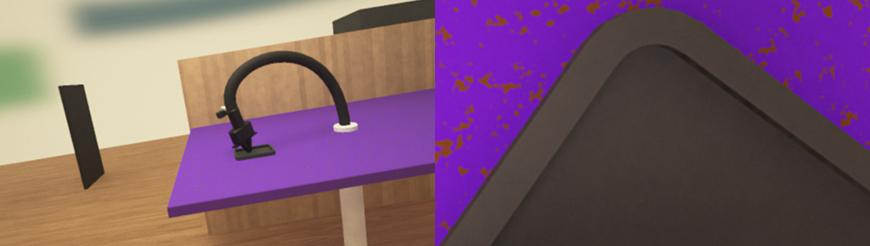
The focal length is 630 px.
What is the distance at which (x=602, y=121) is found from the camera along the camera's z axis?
14.8cm

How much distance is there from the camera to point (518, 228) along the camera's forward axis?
147mm

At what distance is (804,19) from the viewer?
6.18 inches

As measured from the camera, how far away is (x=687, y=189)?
0.154 meters

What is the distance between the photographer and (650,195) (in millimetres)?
152

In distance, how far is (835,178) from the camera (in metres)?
0.161
